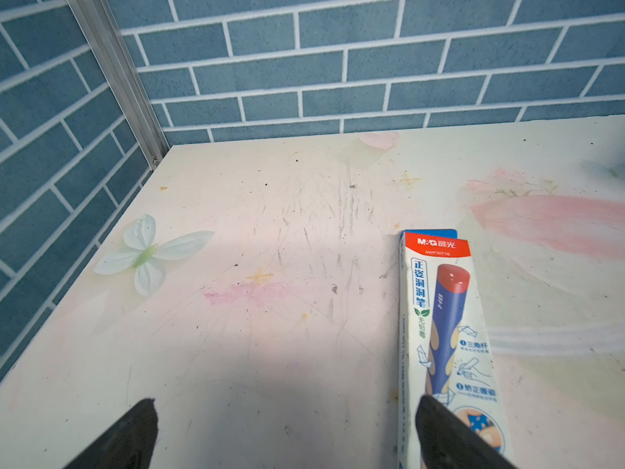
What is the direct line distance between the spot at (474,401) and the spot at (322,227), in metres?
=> 0.166 metres
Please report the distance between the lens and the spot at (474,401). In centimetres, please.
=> 15.3 centimetres
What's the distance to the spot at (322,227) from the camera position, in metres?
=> 0.263 metres
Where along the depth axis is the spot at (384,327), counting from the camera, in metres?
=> 0.190 metres
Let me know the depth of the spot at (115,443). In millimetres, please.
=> 64 millimetres
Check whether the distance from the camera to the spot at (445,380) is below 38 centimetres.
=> Yes
